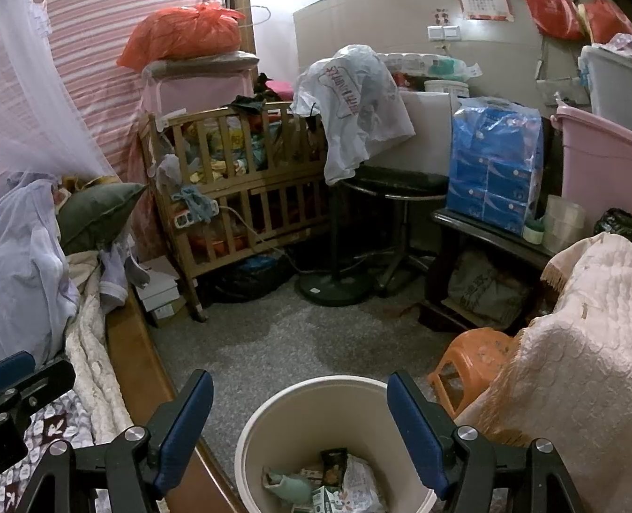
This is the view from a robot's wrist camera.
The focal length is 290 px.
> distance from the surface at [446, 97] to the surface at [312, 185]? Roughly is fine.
About 71 cm apart.
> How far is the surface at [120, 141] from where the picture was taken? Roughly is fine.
That's 123 cm.
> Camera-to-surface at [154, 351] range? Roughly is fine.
Roughly 37 cm from the viewpoint.
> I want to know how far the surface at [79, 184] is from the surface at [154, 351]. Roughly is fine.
The distance is about 39 cm.
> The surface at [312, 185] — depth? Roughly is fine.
Looks like 131 cm.
